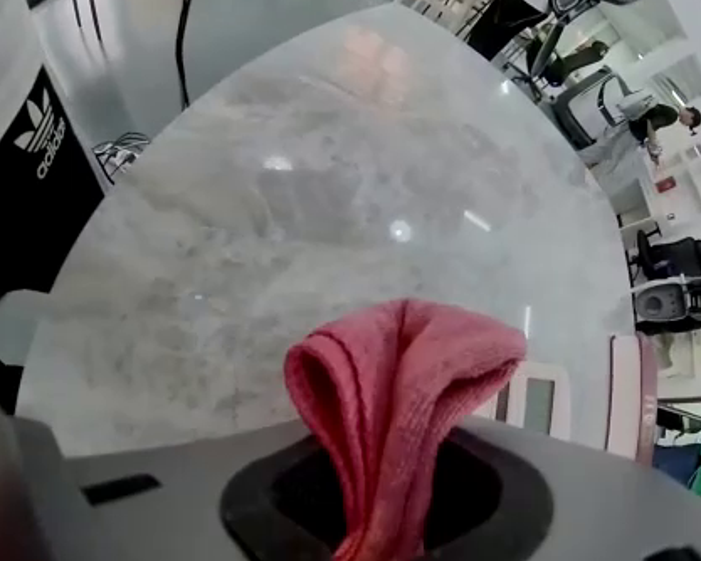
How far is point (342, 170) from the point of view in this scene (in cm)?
15.3

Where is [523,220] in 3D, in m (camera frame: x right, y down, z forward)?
(0.170, -0.061, 0.213)

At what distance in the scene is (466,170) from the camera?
0.651ft

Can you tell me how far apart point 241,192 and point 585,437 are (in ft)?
1.289

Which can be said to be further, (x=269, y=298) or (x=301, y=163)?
(x=301, y=163)

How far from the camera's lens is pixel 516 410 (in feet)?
0.393

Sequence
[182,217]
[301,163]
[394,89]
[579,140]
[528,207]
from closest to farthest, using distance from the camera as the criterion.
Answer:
[182,217]
[301,163]
[394,89]
[528,207]
[579,140]

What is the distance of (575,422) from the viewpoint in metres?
0.181

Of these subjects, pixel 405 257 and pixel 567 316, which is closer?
pixel 405 257

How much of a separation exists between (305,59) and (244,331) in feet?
0.669

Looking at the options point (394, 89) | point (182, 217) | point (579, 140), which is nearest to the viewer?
point (182, 217)

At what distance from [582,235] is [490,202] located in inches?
8.48

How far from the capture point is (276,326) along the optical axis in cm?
11.9

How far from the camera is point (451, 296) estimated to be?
16.0 cm

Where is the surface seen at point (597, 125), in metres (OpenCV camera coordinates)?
(3.141, -2.118, 2.073)

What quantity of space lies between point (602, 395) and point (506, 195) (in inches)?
11.33

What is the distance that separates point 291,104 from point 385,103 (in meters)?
0.080

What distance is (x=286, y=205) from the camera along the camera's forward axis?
13.5cm

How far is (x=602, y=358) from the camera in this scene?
0.225 meters

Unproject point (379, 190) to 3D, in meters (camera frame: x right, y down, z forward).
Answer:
(0.017, -0.058, 0.159)

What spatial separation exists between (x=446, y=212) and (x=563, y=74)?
3585 mm

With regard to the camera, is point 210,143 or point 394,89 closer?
point 210,143

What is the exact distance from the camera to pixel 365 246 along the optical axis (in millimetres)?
147
